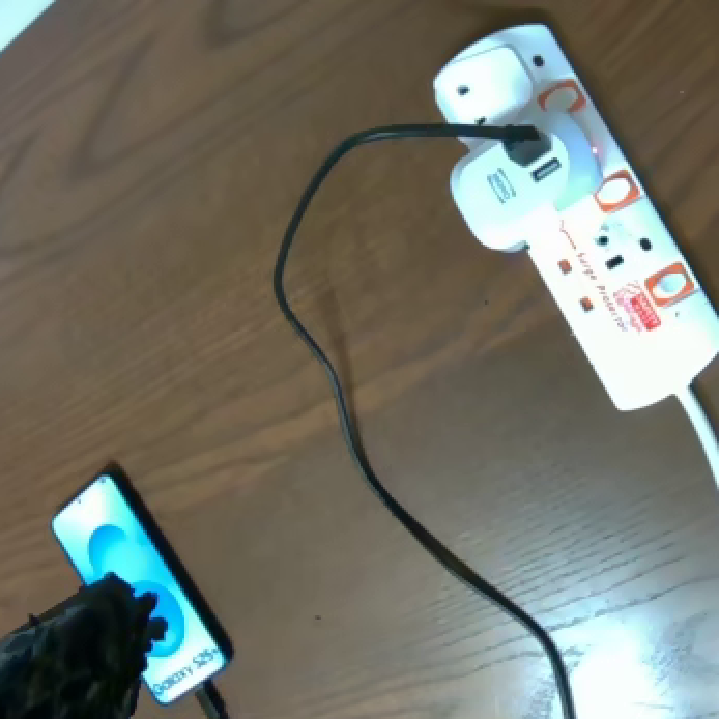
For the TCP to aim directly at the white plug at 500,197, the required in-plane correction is 21 mm to the right and 13 mm up.
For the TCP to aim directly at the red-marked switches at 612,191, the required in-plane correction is 78 mm to the right and 13 mm up.
